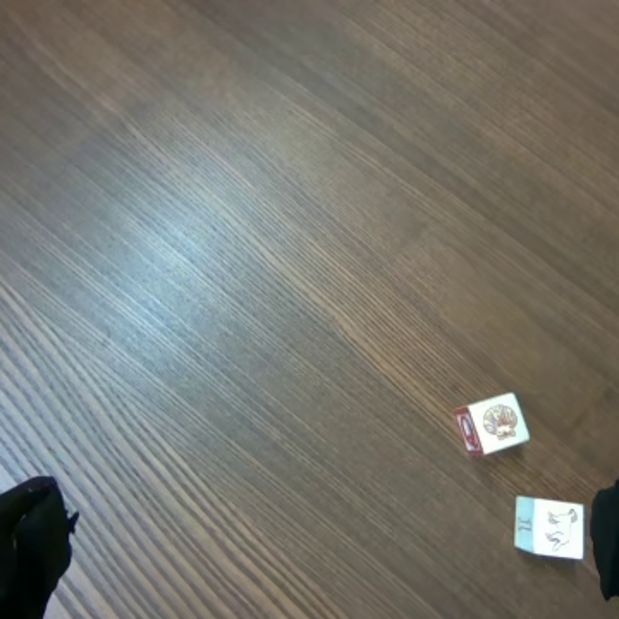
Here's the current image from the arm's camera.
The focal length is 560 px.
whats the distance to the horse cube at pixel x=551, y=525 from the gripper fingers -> 0.268 metres.
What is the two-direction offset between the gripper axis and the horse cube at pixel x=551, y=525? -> 0.121 metres to the right and 0.177 metres down.
